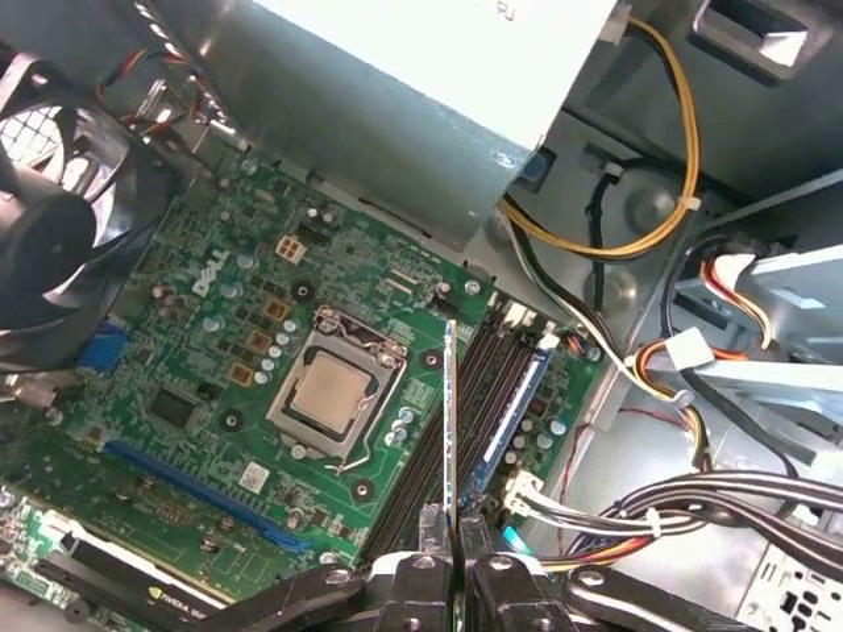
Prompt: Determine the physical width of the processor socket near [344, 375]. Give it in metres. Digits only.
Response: 0.050

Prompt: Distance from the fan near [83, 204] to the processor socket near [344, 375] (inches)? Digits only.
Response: 5.3

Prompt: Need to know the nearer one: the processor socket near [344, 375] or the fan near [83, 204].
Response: fan

